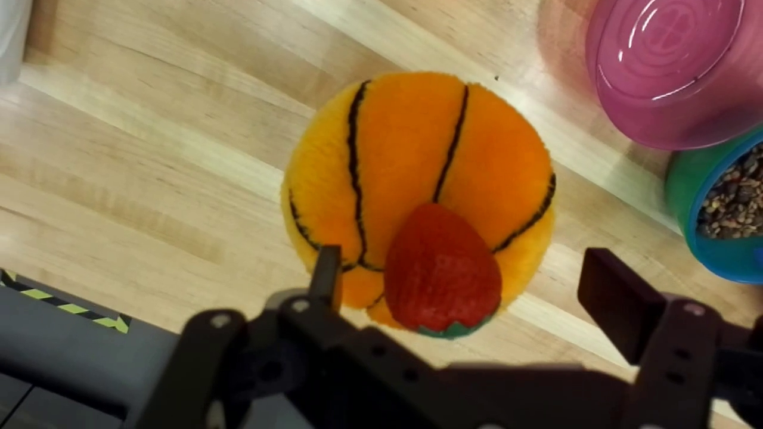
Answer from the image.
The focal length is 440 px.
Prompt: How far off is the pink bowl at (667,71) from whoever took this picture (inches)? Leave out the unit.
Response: 10.8

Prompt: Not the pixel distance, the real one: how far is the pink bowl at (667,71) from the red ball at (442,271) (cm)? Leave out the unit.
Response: 23.1

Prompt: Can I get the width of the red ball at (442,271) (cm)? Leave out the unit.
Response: 4.1

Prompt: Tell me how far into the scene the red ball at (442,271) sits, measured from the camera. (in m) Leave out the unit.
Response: 0.148

